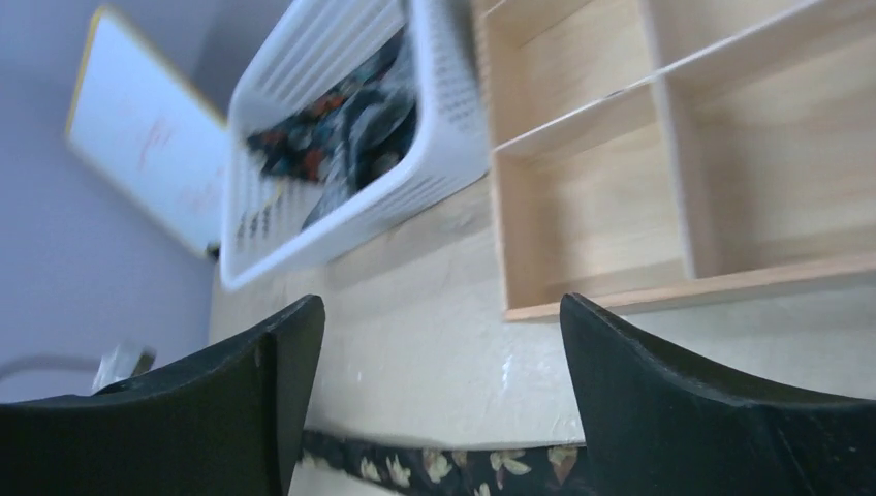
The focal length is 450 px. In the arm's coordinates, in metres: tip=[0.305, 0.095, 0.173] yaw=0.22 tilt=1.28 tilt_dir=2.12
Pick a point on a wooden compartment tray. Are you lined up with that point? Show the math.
Wooden compartment tray: pixel (683, 109)
Spot straight below the gripper: (649, 326)
Offset right in the picture ≈ 0.042 m
Offset up in the picture ≈ 0.110 m
Picture right, in the arm's axes = (cos(yaw), sin(yaw)) = (cos(0.22), sin(0.22)) = (0.976, 0.218)
Picture up, in the arm's axes = (-sin(yaw), cos(yaw)) = (-0.218, 0.976)
Move = offset right × picture right + offset up × picture up = 0.042 × (0.976, 0.218) + 0.110 × (-0.218, 0.976) = (0.017, 0.117) m
Target = tip + move = (0.305, 0.095) + (0.017, 0.117) = (0.322, 0.212) m
Distance to move = √(0.017² + 0.117²) = 0.118 m
Lined up (within 0.02 m)? 0.118 ≥ 0.02, so no
